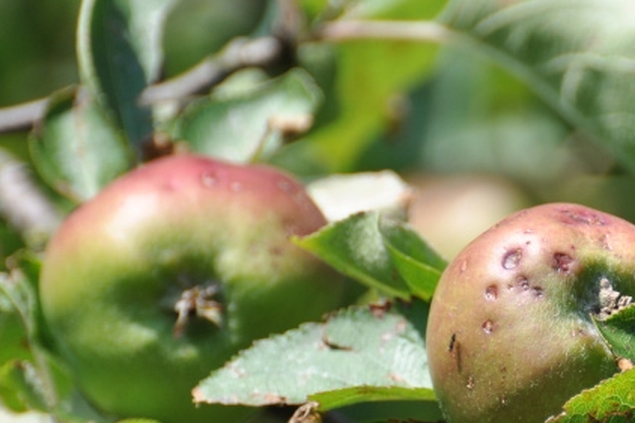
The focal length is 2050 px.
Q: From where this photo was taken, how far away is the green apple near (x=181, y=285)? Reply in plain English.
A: The green apple near (x=181, y=285) sits 475 millimetres from the camera.
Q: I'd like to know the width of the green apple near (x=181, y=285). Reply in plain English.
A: The width of the green apple near (x=181, y=285) is 62 millimetres.
